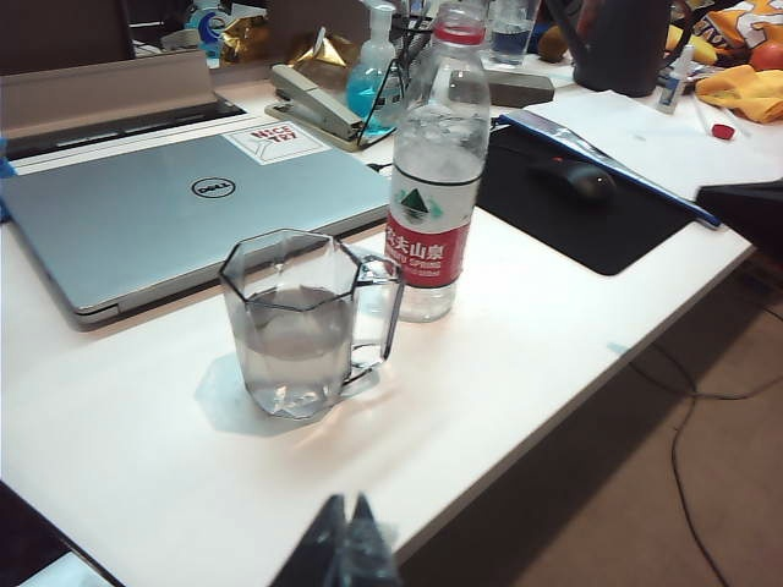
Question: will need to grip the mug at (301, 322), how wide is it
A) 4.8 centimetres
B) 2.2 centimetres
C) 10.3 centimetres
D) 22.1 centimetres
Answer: C) 10.3 centimetres

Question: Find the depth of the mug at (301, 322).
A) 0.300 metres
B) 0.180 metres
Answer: A) 0.300 metres

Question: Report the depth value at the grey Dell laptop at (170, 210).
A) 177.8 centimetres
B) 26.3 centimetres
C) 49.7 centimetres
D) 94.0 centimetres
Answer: C) 49.7 centimetres

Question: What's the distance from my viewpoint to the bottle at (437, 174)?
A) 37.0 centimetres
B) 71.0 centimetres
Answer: A) 37.0 centimetres

